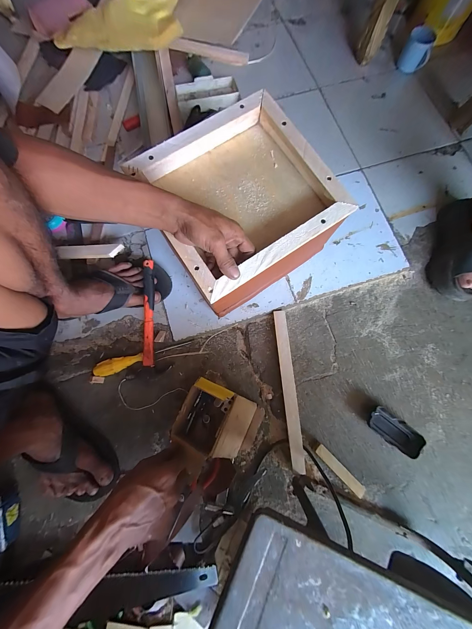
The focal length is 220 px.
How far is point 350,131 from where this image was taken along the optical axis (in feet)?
2.09

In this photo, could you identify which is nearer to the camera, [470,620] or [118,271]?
[470,620]

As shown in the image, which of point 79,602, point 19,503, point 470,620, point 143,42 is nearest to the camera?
point 470,620

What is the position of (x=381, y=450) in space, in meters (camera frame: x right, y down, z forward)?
(0.300, 0.280, 0.459)

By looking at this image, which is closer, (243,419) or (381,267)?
(243,419)

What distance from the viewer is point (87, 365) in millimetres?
499

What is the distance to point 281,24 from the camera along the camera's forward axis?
74.1cm

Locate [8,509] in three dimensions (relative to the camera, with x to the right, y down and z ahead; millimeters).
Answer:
(-410, 351, 401)

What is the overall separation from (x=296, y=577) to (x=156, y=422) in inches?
13.77

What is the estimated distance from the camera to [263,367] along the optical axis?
50.5 centimetres

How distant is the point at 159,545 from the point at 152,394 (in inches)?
10.35

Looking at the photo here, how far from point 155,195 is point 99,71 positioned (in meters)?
0.68

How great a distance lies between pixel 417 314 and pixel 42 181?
73.3 centimetres

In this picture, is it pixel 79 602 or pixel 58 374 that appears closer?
pixel 79 602

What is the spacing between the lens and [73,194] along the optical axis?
0.28 meters

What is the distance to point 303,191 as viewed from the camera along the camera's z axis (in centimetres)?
40.3

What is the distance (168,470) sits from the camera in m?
0.32

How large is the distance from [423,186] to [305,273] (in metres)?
0.42

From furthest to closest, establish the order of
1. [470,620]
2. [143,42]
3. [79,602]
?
[143,42] > [79,602] > [470,620]

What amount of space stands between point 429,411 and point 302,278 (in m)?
0.39

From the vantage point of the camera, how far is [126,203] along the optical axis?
29.3cm

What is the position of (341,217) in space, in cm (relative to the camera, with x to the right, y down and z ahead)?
(17.4, -16.0, 36.7)

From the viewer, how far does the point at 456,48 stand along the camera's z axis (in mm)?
706
